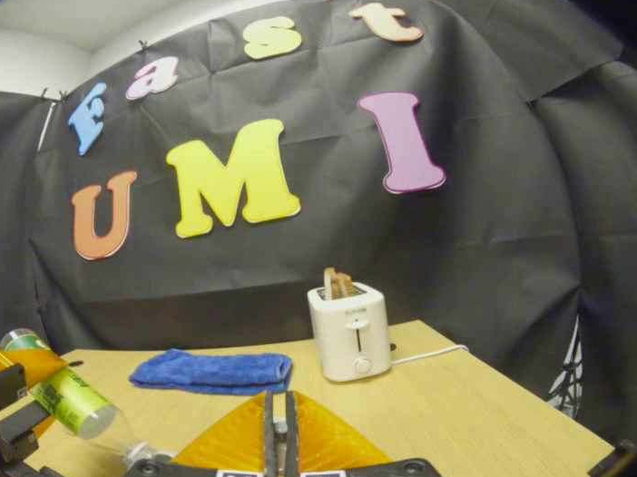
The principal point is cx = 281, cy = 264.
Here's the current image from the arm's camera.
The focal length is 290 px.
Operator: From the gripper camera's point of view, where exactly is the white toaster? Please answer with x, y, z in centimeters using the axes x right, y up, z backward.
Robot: (10.4, -9.9, -44.6)
